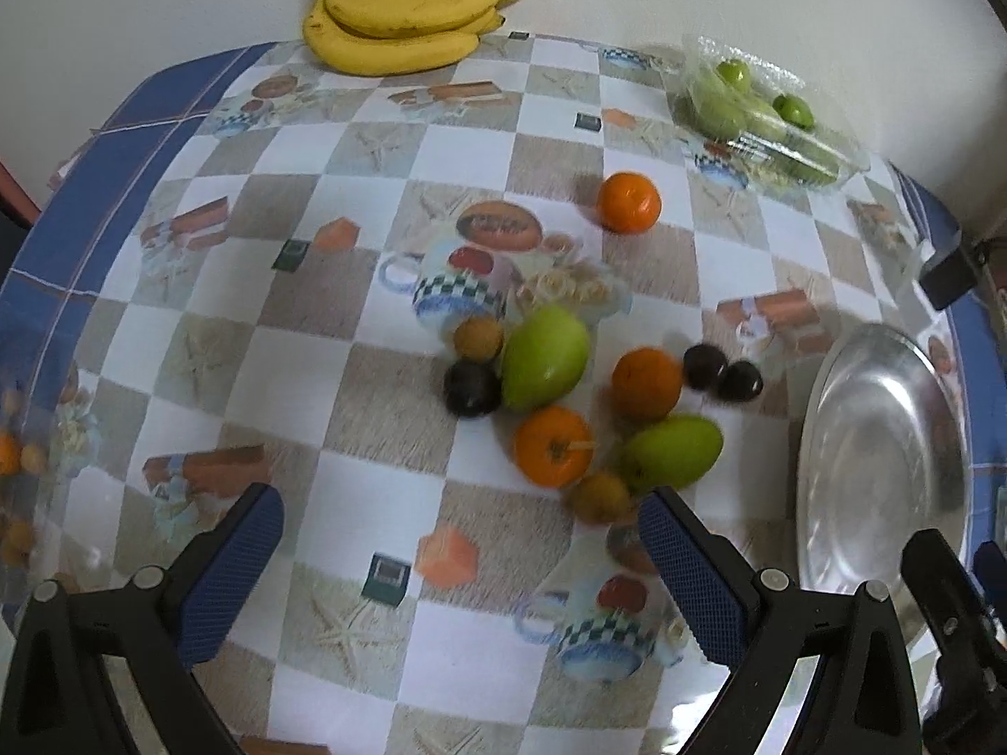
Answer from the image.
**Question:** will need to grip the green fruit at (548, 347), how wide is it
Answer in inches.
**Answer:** 1.6 inches

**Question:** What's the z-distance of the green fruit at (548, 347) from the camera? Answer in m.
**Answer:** 0.193 meters

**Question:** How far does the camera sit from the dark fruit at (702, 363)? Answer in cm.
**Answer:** 20.1 centimeters

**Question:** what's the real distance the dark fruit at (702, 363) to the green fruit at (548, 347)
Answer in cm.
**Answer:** 8.9 centimeters

